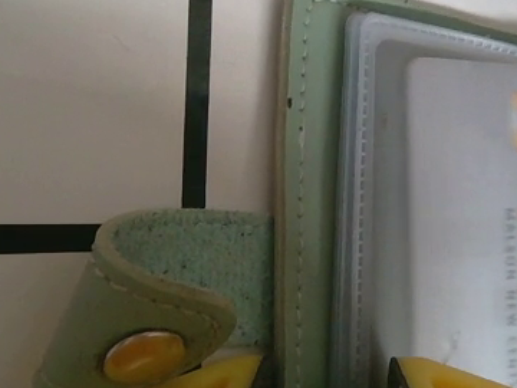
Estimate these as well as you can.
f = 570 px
**Question:** Where would you grab the brass-coloured snap, its left or right side, to pull it out toward the nearest side edge of the image?
**Answer:** Left.

**Question:** Suppose the image is mirrored so that its left and right trade places. Is the brass-coloured snap then on the left or right side?
**Answer:** Right.

